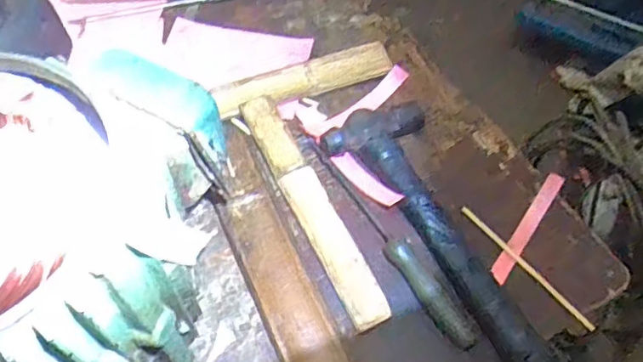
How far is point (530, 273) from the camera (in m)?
0.48
